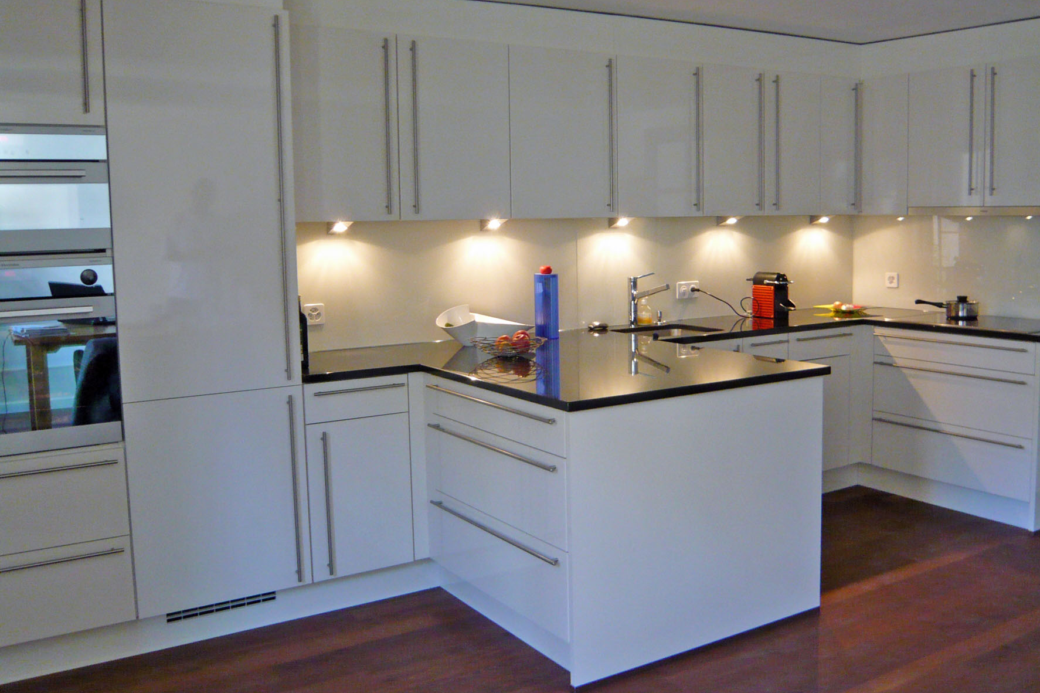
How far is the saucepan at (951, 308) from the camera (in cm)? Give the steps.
Endpoints: (915, 303), (977, 303)
Actual size ≈ 32.8 cm
Size in the image = 977 - 915 = 62 px
Focal length ≈ 970 px
Depth = focal length · actual size / size in the image = 970 · 32.8 / 62 = 513.2 cm
